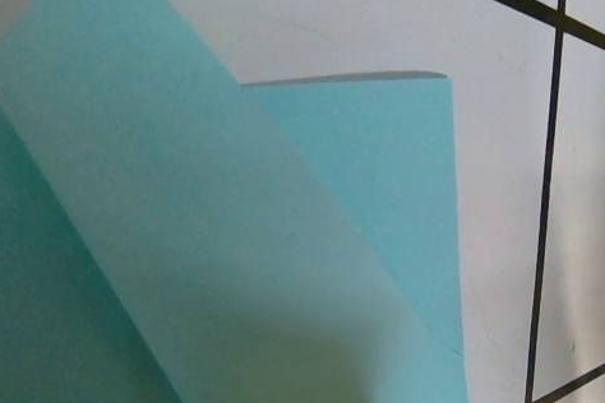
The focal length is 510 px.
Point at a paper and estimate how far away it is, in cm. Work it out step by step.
Pixel: (286, 336)
Edges: (122, 302), (328, 175)
Span in pixels = √((328 - 122)² + (302 - 175)²) = 242 px
Actual span ≈ 3.6 cm
Depth = focal length · actual span / span in pixels = 510 · 3.6 / 242 = 7.6 cm
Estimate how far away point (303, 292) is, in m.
0.081
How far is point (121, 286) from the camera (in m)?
0.062
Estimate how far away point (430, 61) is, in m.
0.092
